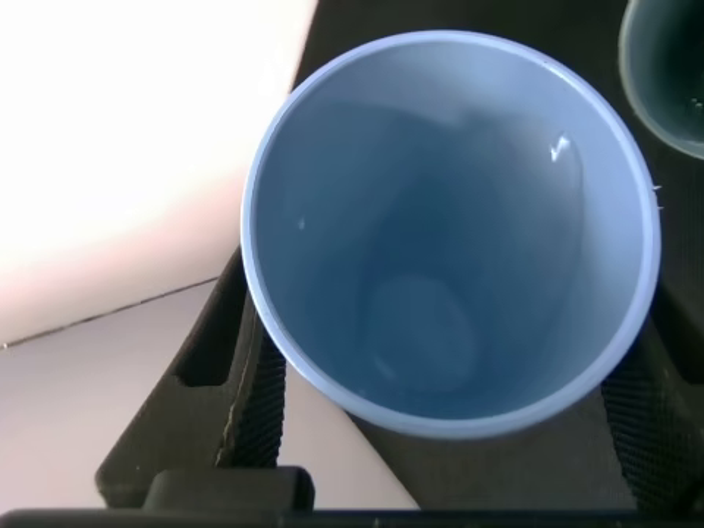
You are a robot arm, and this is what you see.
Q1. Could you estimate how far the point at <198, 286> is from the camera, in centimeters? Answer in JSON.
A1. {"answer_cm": 56.5}

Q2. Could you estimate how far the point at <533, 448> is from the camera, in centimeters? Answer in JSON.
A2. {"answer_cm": 33.0}

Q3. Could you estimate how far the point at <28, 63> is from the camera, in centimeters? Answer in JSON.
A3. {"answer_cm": 31.3}

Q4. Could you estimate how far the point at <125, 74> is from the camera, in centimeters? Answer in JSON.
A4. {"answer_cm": 34.6}

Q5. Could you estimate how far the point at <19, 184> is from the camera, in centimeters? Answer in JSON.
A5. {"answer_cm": 37.2}

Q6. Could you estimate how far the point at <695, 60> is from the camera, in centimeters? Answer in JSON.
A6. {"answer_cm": 18.9}

